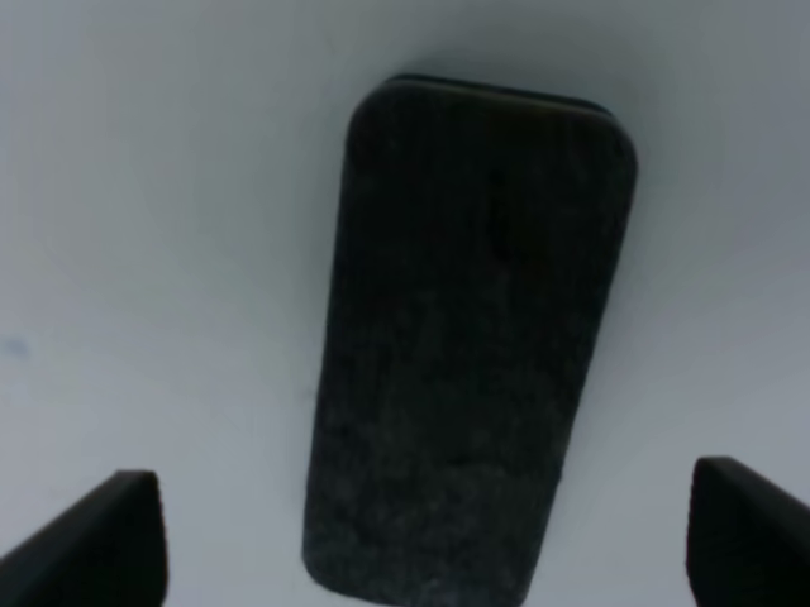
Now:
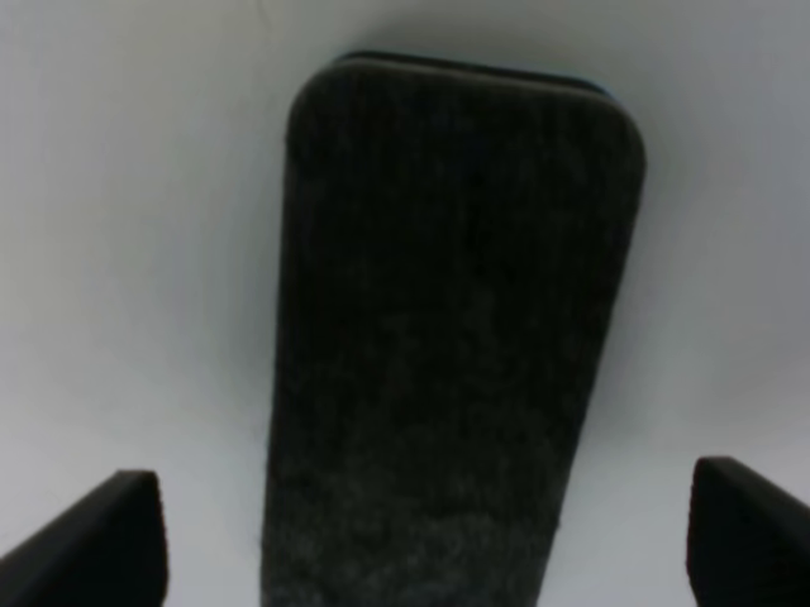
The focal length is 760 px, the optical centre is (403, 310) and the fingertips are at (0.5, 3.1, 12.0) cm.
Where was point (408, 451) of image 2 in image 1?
[434, 405]
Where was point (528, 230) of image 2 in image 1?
[540, 219]
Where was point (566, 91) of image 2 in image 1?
[573, 110]
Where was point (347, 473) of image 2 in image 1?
[382, 425]
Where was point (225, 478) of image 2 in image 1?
[277, 428]
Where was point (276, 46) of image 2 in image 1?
[339, 66]
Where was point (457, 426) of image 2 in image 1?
[476, 385]
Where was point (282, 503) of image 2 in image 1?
[326, 449]
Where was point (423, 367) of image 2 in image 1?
[449, 333]
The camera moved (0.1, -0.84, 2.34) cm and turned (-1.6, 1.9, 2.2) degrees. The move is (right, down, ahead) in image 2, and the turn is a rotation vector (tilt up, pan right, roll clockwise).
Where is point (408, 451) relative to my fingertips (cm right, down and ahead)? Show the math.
Match in image 1: (434, 405)
Lens distortion: small
Corrected for the turn = (434, 405) rotated by (1.6, -1.9, -2.2) degrees = (412, 383)
Disparity in y = 383 - 451 = -68 px
Pixels from centre = 383 - 310 = 73 px
Depth = (focal length * move down - pixels from centre * move ahead) / disparity = (760 * (-0.84) - 73 * 2.34) / (-68) = (-638.4 - 170.82) / (-68) = -809.22 / (-68) = 11.9 cm
Right of the camera = (x - centre x) * depth / focal length = (408 - 403) * 11.9 / 760 = 0.1 cm
Down from the camera = (y - centre y) * depth / focal length = (451 - 310) * 11.9 / 760 = 2.2 cm
From the fingertips = (right, down, depth) - fingertips = (0.1, 2.2, 11.9) - (0.5, 3.1, 12.0) = (-0.4, -0.9, -0.1) cm
Between the fingers? yes
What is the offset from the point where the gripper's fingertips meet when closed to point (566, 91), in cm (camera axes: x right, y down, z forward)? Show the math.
Match in image 1: (573, 110)
Lens distortion: small
Corrected for the turn = (573, 110) rotated by (1.6, -1.9, -2.2) degrees = (540, 83)
Disparity in x = 540 - 566 = -26 px
Pixels from centre = 540 - 403 = 137 px
Depth = (focal length * move right - pixels from centre * move ahead) / disparity = (760 * 0.1 - 137 * 2.34) / (-26) = (76 - 320.58) / (-26) = -244.58 / (-26) = 9.4 cm
Right of the camera = (x - centre x) * depth / focal length = (566 - 403) * 9.4 / 760 = 2.0 cm
Down from the camera = (y - centre y) * depth / focal length = (91 - 310) * 9.4 / 760 = -2.7 cm
From the fingertips = (right, down, depth) - fingertips = (2.0, -2.7, 9.4) - (0.5, 3.1, 12.0) = (1.5, -5.8, -2.6) cm
Between the fingers? no
